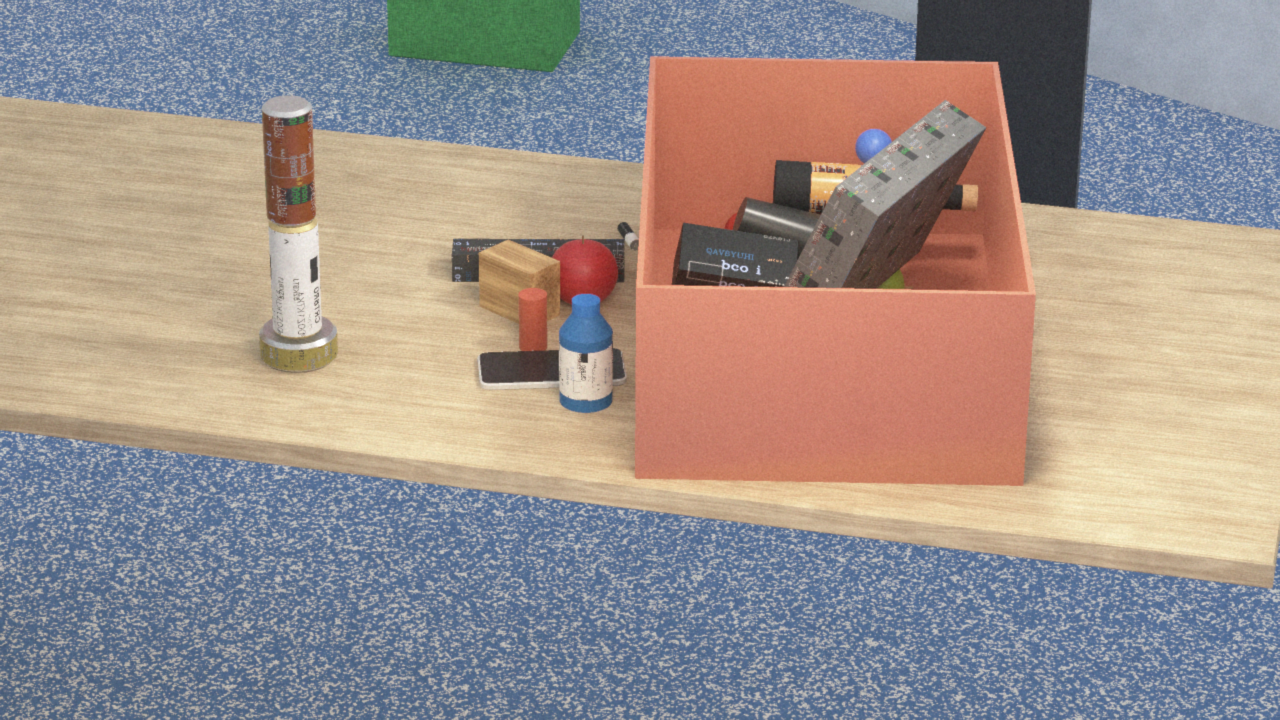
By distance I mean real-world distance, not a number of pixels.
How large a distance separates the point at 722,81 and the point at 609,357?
0.472 meters

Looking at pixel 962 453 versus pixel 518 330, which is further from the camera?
pixel 518 330

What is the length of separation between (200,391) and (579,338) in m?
0.420

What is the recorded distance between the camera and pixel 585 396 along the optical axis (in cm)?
377.2

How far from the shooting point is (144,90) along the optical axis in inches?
254.71

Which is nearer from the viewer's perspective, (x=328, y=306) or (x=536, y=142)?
(x=328, y=306)

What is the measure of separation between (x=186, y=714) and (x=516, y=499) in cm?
70.6

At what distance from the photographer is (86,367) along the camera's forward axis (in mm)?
3866

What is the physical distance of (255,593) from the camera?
4913mm

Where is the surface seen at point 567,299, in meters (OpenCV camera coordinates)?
(-0.082, -0.068, 3.983)

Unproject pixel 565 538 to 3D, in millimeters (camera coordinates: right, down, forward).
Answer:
(-106, 255, 5051)

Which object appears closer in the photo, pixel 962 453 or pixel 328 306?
pixel 962 453

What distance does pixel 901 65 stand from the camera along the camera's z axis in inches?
160.45

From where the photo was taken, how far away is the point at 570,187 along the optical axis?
4289mm

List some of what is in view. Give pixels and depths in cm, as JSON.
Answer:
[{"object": "ball", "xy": [871, 144], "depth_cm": 403.1}, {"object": "can", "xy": [298, 349], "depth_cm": 384.0}]

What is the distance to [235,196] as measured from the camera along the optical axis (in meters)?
4.260

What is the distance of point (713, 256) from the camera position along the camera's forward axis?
3.902 metres

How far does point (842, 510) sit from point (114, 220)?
3.508ft
